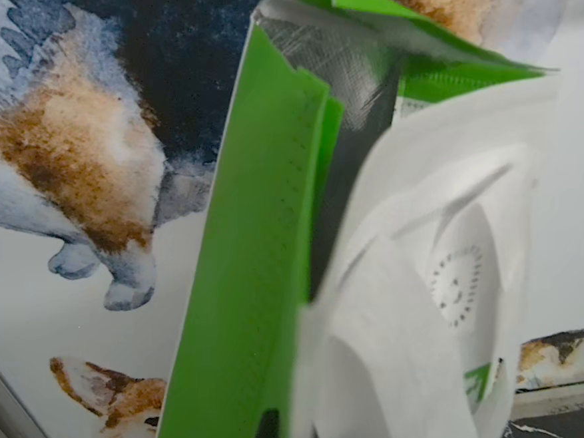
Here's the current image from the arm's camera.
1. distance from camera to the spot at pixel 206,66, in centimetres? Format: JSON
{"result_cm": 19.4}
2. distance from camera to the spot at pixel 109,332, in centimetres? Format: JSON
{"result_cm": 28.1}
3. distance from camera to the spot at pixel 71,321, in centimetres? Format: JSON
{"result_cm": 27.3}
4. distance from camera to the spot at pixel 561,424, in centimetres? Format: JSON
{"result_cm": 31.3}
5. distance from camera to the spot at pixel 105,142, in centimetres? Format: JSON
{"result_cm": 21.0}
